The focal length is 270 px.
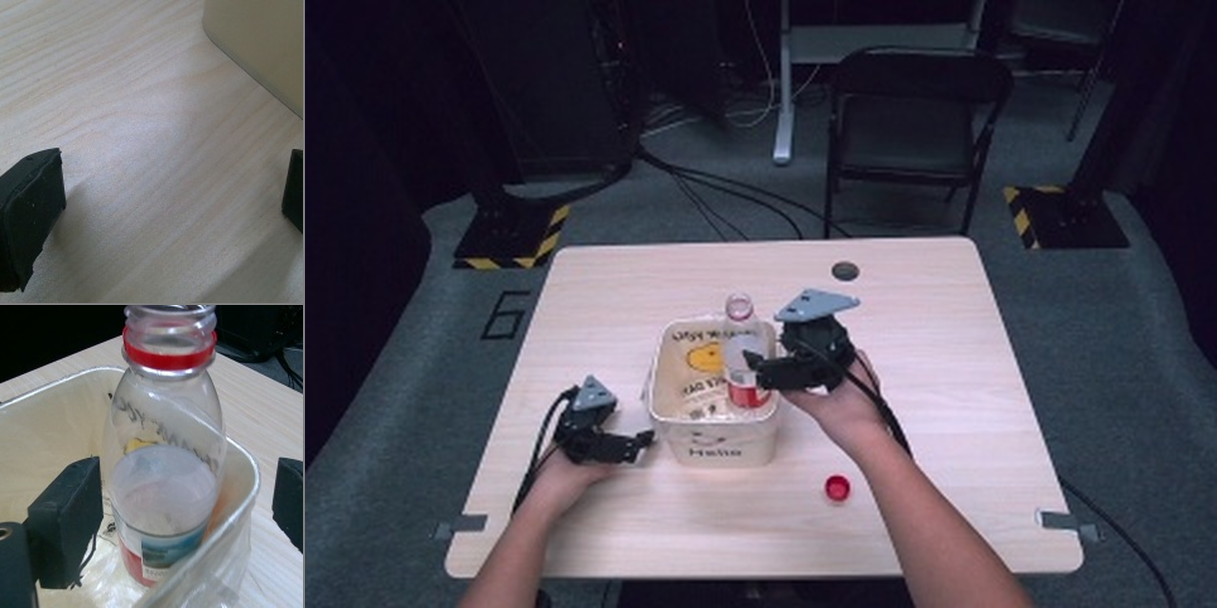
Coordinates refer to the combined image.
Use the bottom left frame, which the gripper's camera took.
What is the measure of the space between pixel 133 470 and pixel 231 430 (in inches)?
11.08

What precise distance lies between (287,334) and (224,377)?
149.7cm

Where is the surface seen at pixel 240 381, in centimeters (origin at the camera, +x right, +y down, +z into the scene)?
(14.9, -12.5, 45.1)

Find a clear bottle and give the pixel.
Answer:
(164, 450)

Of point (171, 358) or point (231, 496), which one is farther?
point (231, 496)

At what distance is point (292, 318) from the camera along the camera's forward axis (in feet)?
5.299

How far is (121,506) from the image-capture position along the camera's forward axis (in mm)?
140

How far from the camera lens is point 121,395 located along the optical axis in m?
0.117

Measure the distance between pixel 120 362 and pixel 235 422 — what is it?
0.771 ft

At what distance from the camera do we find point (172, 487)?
0.123 meters

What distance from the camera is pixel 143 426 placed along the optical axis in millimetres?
113

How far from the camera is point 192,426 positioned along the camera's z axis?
0.364ft

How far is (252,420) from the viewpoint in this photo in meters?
0.389

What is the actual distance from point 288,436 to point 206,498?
0.289m

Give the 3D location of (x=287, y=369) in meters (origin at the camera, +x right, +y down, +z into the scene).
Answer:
(0.795, -0.506, 1.564)

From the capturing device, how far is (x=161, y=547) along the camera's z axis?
148 millimetres

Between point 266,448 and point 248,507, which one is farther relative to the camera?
point 266,448

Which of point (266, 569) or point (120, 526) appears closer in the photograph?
point (120, 526)
